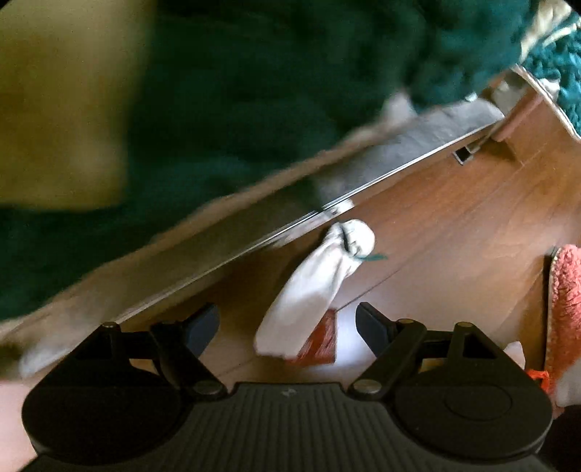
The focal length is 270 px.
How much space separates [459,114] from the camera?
0.612 ft

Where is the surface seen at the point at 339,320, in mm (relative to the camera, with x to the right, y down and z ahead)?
(47, 73, 240)

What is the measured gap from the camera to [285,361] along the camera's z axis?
0.757 ft

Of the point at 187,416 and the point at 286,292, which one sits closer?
the point at 187,416

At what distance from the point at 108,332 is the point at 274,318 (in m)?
0.14

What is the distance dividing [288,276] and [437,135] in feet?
0.59

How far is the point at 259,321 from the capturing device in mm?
240

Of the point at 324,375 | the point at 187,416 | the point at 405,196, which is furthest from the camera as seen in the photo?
the point at 405,196

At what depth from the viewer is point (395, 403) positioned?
0.165 feet

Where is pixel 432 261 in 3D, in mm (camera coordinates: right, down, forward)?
(152, 22, 259)

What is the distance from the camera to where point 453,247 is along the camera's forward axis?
0.26 m

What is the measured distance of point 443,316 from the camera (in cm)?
24.4

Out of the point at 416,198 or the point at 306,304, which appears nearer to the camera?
the point at 306,304

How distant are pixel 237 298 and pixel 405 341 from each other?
185 mm

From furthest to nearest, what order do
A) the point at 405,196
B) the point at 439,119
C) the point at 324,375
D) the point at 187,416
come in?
1. the point at 405,196
2. the point at 324,375
3. the point at 439,119
4. the point at 187,416

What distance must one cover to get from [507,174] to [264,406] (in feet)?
1.43

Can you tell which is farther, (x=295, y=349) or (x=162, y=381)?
(x=295, y=349)

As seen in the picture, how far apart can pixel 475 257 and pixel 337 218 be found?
6.85 inches

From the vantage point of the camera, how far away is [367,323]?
12.4cm

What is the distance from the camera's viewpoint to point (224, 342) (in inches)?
9.19

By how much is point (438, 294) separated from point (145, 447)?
28.3 cm

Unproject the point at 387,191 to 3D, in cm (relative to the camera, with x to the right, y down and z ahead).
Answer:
(10.8, -5.5, 27.8)

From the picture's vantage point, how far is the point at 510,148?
12.29 inches
